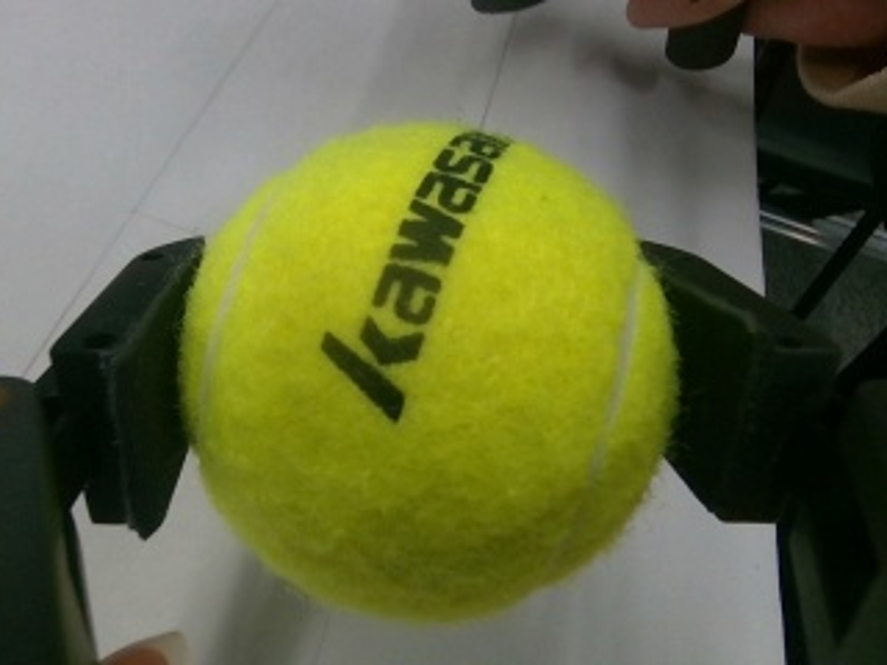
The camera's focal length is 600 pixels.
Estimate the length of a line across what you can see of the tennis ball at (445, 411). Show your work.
Actual size: about 6.4 cm
Endpoints: (316, 153), (534, 589)
Size in pixels = sqrt((534 - 316)^2 + (589 - 153)^2) = 487 px
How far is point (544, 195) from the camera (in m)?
0.076
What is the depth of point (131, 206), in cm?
18.2
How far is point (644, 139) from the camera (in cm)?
23.6
